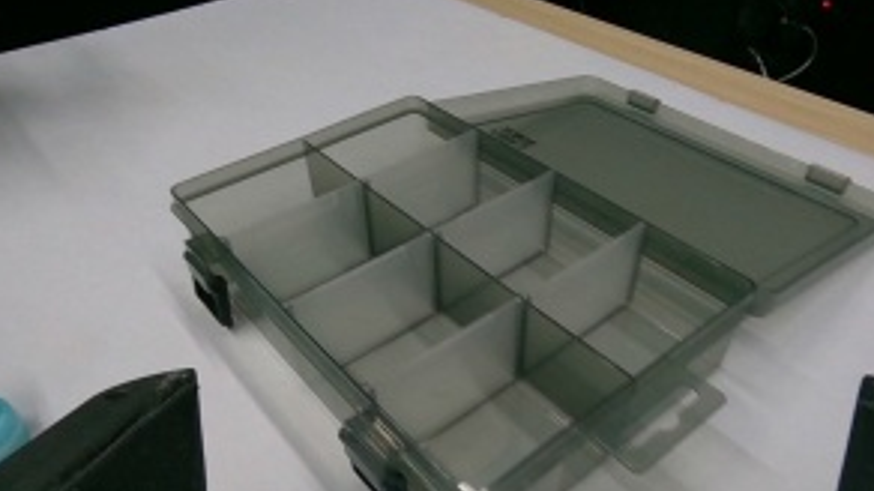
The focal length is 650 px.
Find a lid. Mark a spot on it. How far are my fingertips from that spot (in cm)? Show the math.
Where the fingertips would meet: at (505, 379), depth ≈ 11.2 cm
Lid: at (770, 214), depth ≈ 30.9 cm
Ahead = object depth − fingertip depth = 30.9 − 11.2 = 19.7 cm
Right of the fingertips ≈ 14.2 cm
Down from the fingertips ≈ -6.7 cm
Straight-line distance = √(ahead² + right² + down²) = √(19.7² + 14.2² + (-6.7)²) = 25.2 cm
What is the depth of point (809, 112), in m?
0.414
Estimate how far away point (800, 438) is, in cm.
22.5
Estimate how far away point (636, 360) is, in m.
0.252
